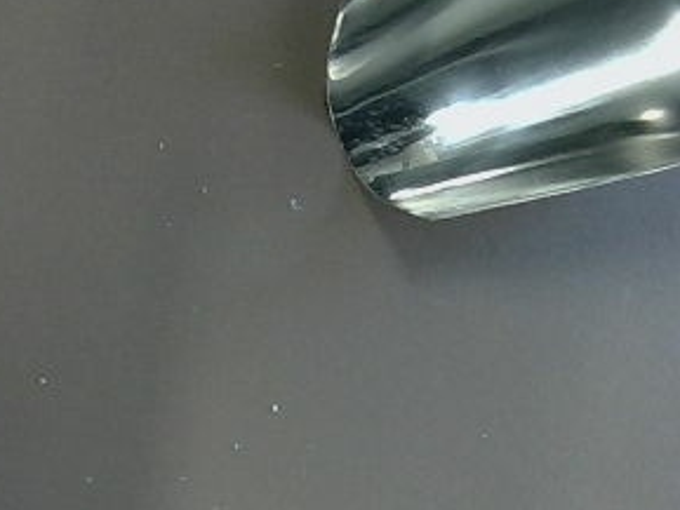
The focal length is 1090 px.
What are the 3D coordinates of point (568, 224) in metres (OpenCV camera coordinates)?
(0.071, -0.009, 0.337)

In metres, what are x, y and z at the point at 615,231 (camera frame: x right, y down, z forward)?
(0.085, -0.007, 0.337)

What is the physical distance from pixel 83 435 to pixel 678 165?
19.2cm

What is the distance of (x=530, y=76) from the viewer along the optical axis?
316 millimetres

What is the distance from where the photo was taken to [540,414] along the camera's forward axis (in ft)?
1.089

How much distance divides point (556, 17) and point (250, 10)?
9.3cm

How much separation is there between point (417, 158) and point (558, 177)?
0.136ft

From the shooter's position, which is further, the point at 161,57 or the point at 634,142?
the point at 161,57

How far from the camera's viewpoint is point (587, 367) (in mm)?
334

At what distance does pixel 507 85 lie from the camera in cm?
31.7

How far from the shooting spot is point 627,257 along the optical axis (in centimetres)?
33.7

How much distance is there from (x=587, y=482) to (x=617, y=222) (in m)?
0.081

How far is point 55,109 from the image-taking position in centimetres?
33.2

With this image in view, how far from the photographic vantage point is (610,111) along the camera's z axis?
0.315 metres

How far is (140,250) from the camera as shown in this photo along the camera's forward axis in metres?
0.330

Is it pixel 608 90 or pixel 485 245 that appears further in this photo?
pixel 485 245

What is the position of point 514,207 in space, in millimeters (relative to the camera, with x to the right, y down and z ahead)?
(54, -14, 336)

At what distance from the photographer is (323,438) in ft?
1.077

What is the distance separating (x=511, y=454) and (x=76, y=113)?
0.552 feet

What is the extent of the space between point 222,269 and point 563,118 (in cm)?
11.0
